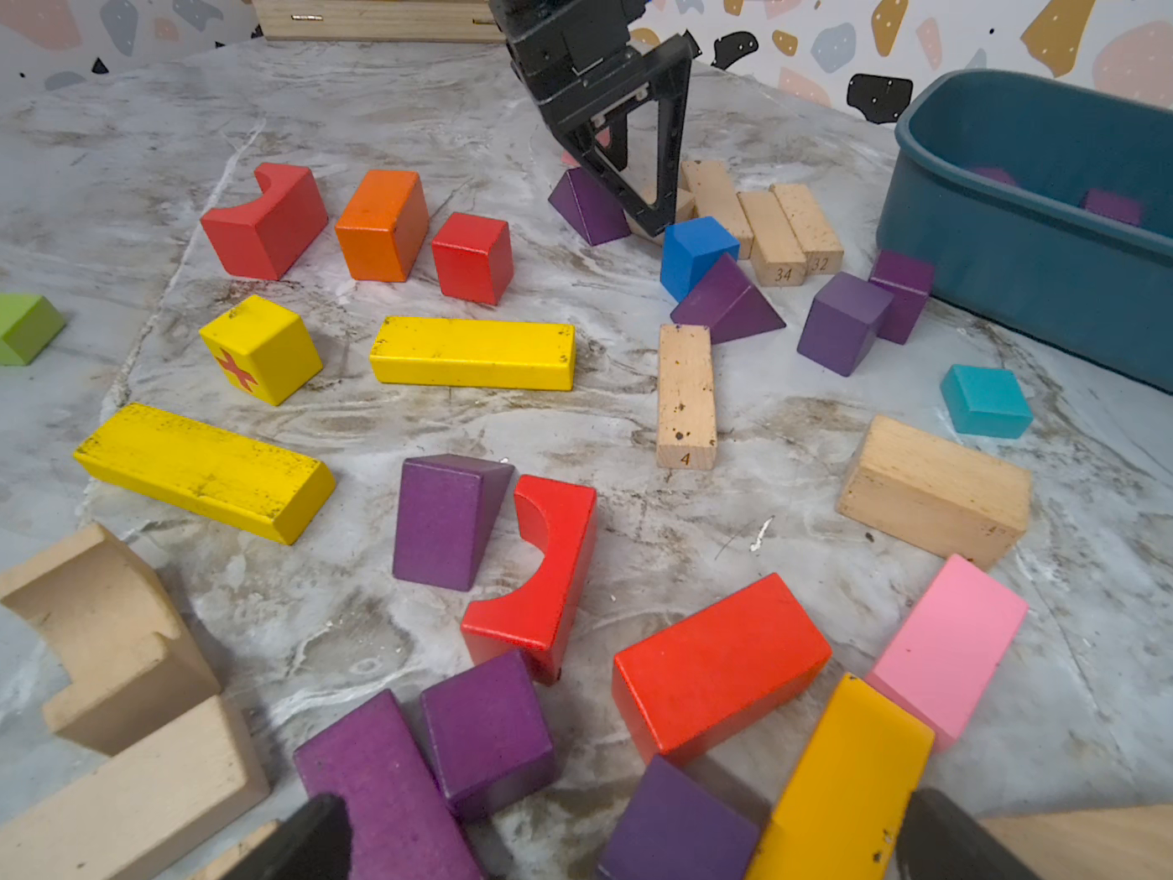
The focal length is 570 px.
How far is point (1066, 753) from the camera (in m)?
0.18
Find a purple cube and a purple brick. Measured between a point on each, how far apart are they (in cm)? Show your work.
Purple cube: pixel (850, 309), depth ≈ 26.3 cm
Purple brick: pixel (681, 847), depth ≈ 13.2 cm
Offset across the image ≈ 18.3 cm
Depth offset = 26.3 - 13.2 = 13.1 cm
Total distance = √(offset across the image² + depth offset²) = √(18.3² + 13.1²) = 22.5 cm
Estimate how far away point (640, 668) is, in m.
0.16
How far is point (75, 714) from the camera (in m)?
0.15
